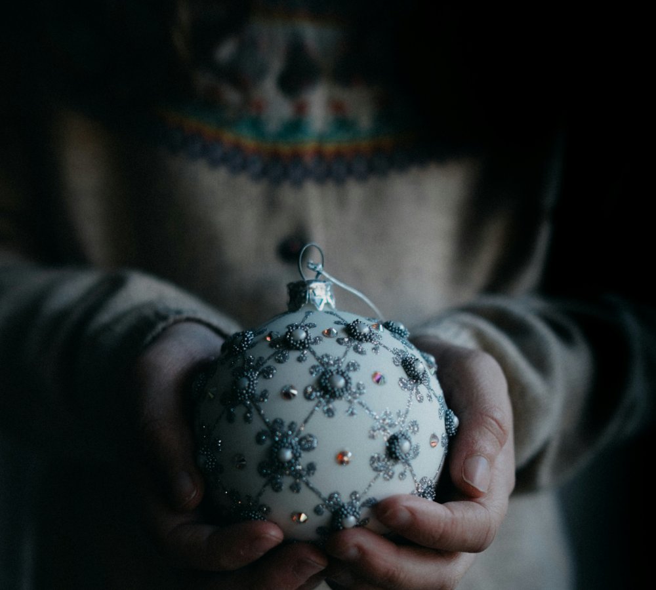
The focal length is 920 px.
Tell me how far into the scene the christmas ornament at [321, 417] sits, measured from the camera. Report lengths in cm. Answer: Roughly 28.6 cm from the viewpoint.
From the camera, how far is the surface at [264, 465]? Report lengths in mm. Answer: It's 286 mm away.
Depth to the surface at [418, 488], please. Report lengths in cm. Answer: 29.6 cm or so.
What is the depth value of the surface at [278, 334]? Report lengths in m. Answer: Maybe 0.305 m.
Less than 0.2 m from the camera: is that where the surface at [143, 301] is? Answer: No
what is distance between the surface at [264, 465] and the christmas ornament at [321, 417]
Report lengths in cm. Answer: I get 2.3 cm.
